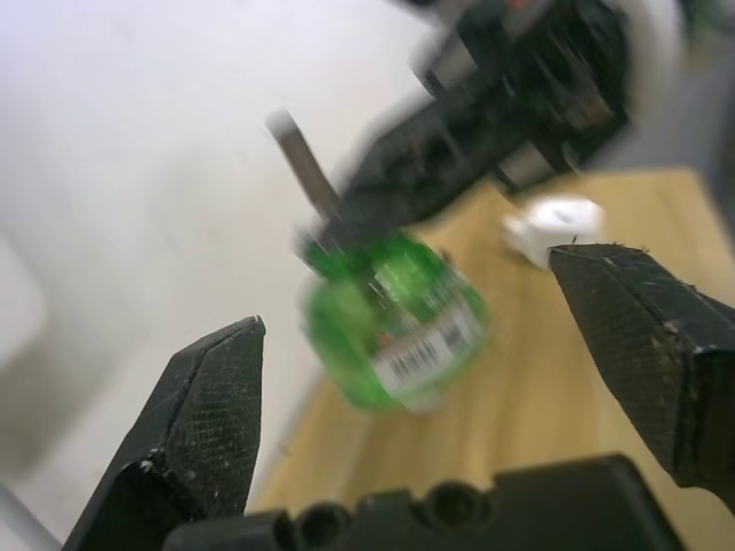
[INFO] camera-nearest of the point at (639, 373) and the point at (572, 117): The point at (639, 373)
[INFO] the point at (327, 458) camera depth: 0.307 m
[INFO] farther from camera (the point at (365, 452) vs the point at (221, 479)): The point at (365, 452)
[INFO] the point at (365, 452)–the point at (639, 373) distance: 0.258 m
